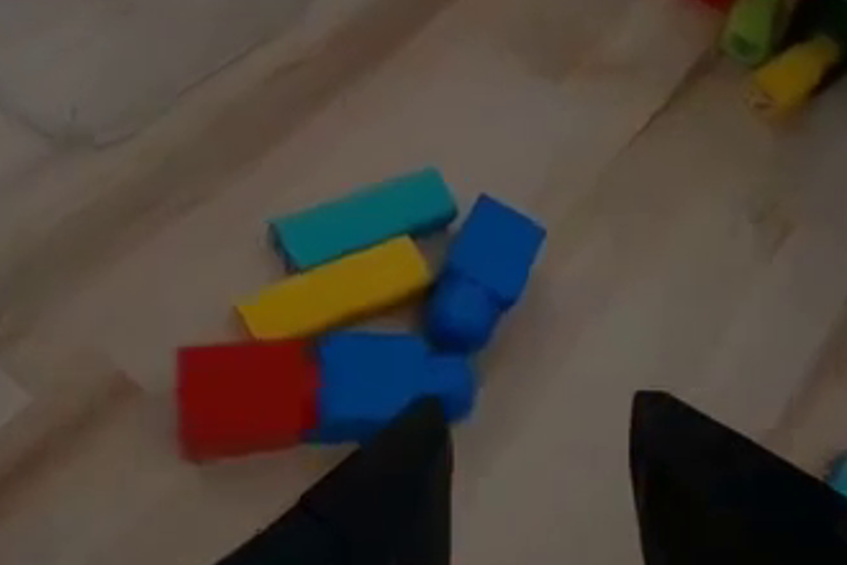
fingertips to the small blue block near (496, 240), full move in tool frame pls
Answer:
0.1 centimeters to the left, 4.1 centimeters down, 21.9 centimeters forward
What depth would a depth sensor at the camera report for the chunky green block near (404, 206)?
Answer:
34.5 centimeters
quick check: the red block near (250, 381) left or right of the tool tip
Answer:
left
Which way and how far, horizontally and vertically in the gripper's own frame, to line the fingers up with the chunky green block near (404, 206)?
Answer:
3.8 centimeters to the left, 3.3 centimeters down
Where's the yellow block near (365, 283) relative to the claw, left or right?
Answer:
left
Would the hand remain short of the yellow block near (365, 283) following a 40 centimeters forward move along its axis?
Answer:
nope
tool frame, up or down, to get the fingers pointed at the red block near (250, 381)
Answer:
down
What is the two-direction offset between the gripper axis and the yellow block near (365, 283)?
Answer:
5.1 centimeters to the left, 5.5 centimeters down
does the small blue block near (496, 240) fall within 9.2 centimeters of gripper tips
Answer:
nope
